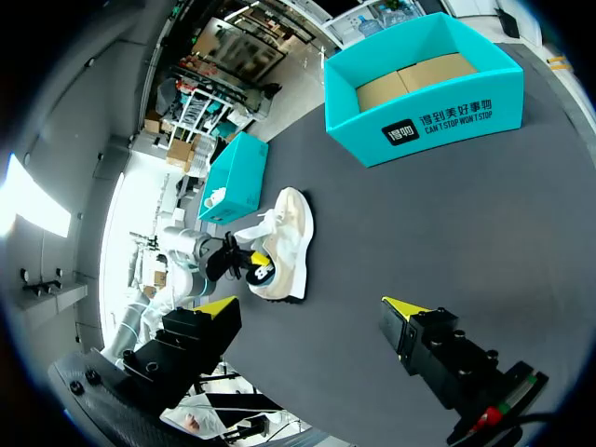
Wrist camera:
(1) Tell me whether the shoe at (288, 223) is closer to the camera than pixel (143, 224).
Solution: Yes
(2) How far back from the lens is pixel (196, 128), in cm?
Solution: Roughly 326.7 cm.
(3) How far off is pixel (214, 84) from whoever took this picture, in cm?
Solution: 219.8 cm, roughly.
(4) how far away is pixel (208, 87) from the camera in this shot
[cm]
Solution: 217.7 cm from the camera.
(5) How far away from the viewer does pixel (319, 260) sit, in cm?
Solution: Pixel (319, 260) sits about 44.1 cm away.
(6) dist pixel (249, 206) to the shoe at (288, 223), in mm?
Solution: About 285 mm.
